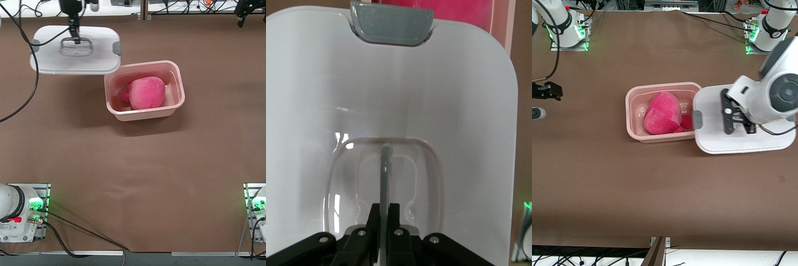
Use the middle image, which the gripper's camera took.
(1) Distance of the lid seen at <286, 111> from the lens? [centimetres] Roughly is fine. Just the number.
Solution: 17
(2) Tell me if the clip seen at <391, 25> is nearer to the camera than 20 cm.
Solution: Yes
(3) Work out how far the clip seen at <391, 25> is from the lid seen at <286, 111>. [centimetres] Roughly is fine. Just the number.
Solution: 11
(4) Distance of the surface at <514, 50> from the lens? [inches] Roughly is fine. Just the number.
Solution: 20
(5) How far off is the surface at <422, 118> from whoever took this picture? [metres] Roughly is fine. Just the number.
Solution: 0.19
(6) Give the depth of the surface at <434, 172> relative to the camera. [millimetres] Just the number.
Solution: 199
